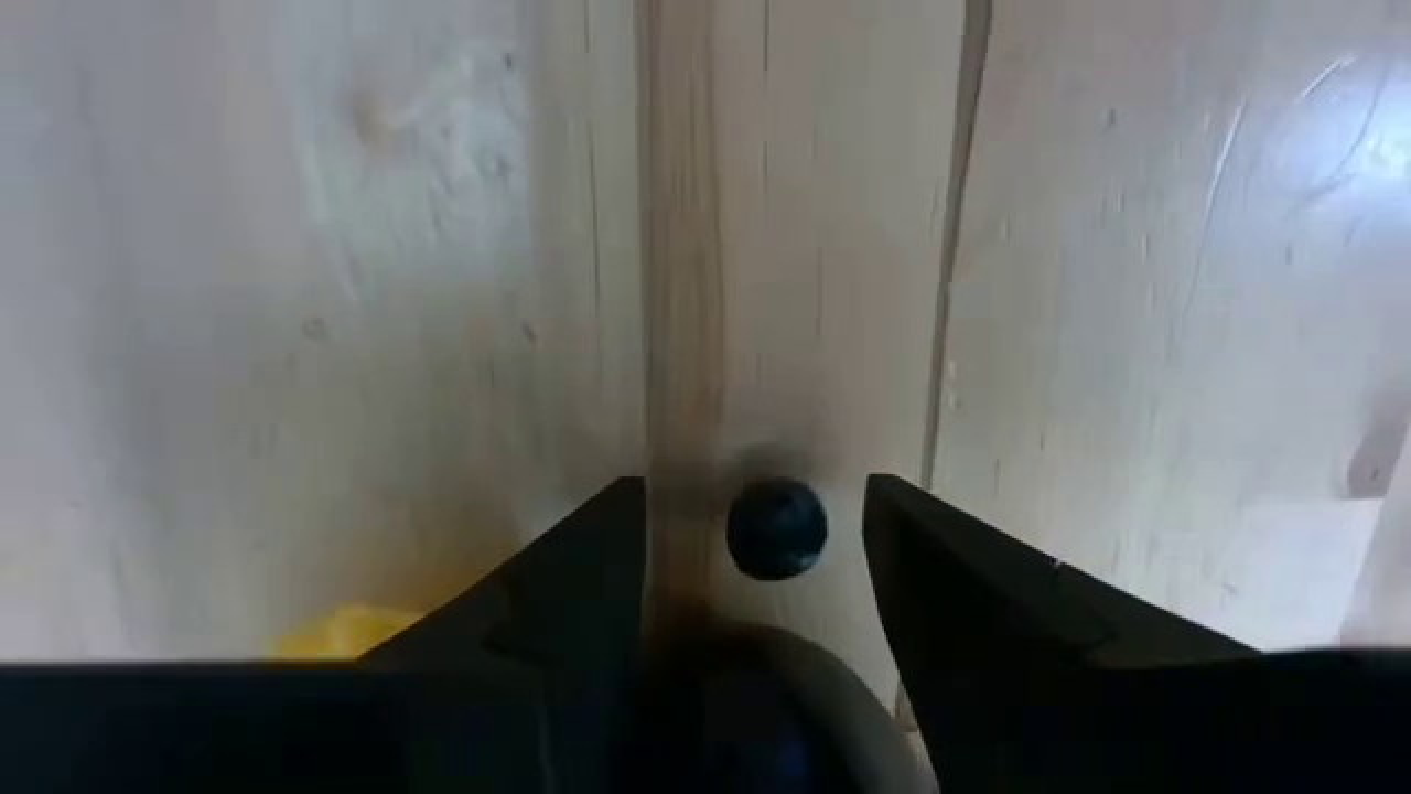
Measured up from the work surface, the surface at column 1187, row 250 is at 0.0 cm.
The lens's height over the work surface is 10.1 cm.
